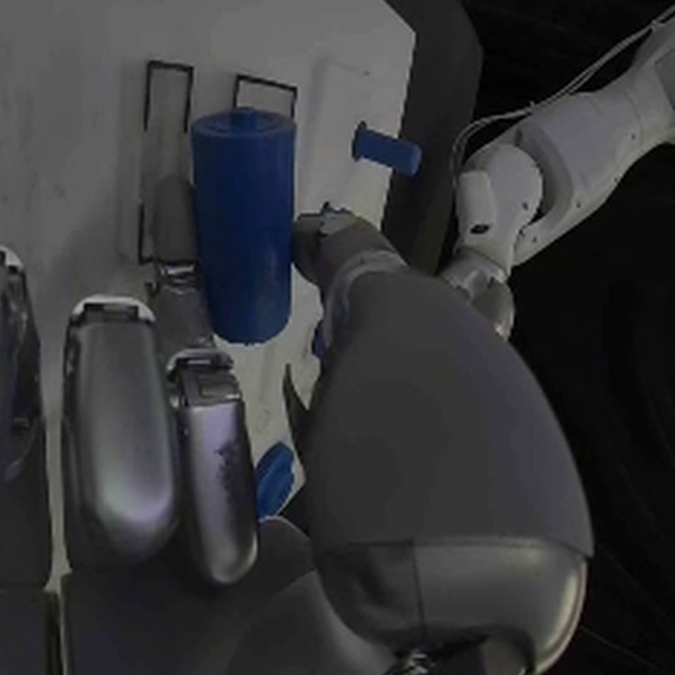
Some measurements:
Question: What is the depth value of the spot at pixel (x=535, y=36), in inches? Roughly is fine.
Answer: ~44 in

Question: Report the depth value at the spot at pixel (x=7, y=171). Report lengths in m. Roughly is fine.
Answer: ~0.08 m

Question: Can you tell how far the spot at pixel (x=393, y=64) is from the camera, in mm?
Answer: ~265 mm

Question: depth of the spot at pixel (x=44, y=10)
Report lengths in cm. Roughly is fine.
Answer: ~7 cm

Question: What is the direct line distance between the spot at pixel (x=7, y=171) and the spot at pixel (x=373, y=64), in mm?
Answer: ~228 mm

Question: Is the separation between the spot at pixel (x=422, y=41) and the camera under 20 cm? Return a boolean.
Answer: false

